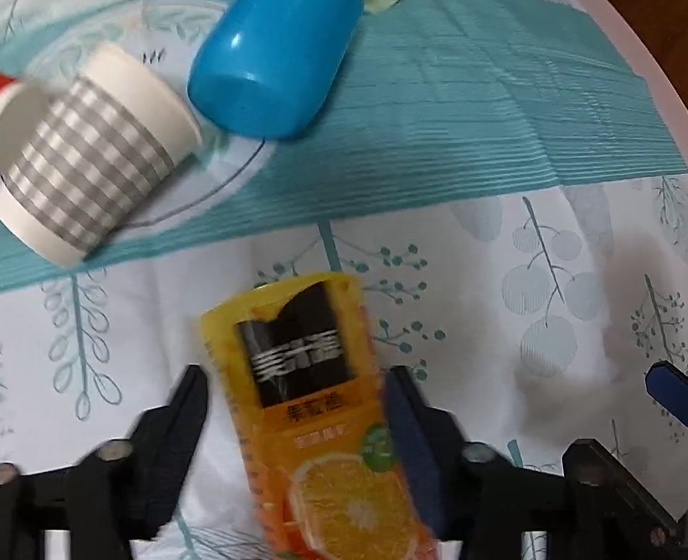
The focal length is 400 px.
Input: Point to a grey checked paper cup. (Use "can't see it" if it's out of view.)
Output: (93,167)
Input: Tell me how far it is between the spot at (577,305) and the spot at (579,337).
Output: 1.9cm
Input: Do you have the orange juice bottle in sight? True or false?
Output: true
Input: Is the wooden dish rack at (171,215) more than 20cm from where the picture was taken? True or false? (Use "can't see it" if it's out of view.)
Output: can't see it
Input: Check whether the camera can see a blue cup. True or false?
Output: true
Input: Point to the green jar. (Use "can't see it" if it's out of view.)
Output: can't see it
